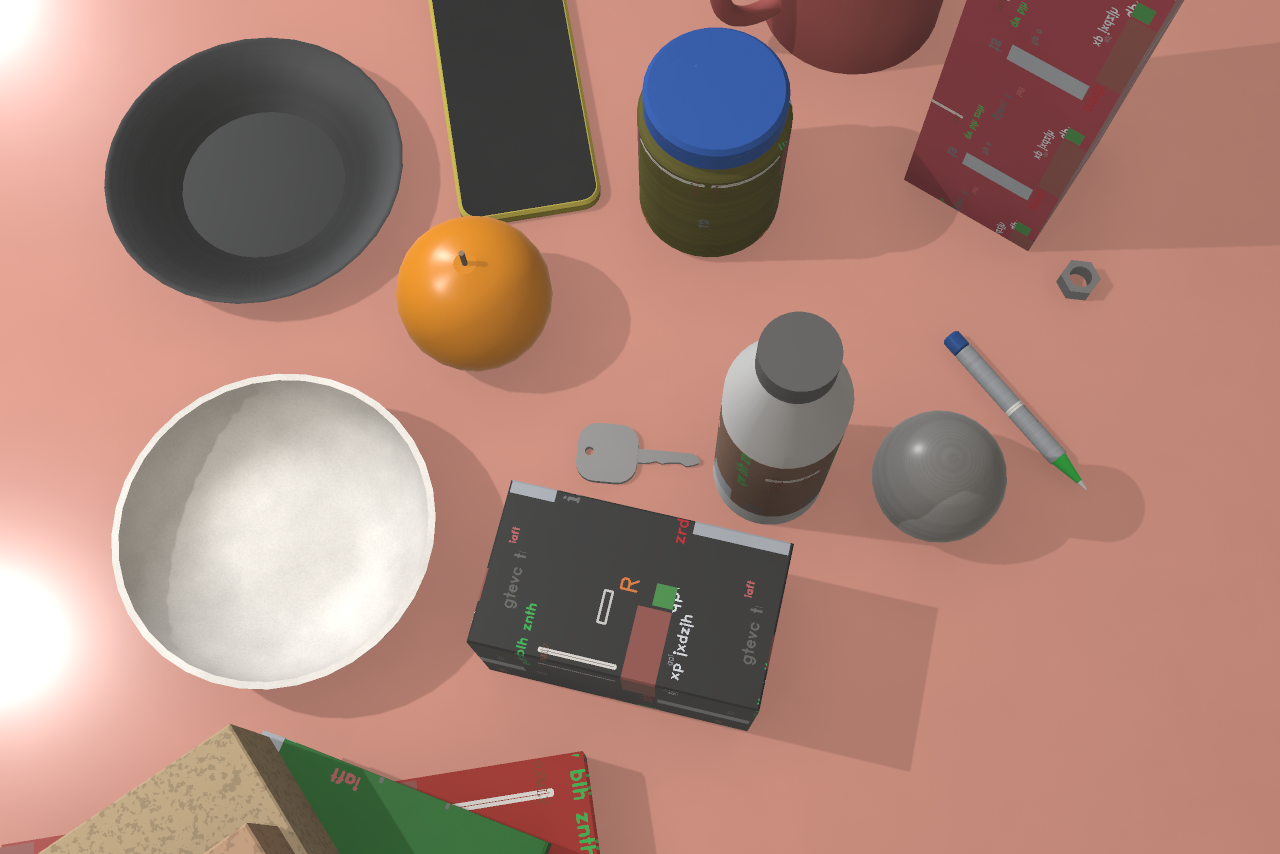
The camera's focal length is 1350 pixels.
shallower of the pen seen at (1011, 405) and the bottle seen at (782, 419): bottle
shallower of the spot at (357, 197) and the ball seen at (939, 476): ball seen at (939, 476)
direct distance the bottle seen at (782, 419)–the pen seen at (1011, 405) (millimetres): 168
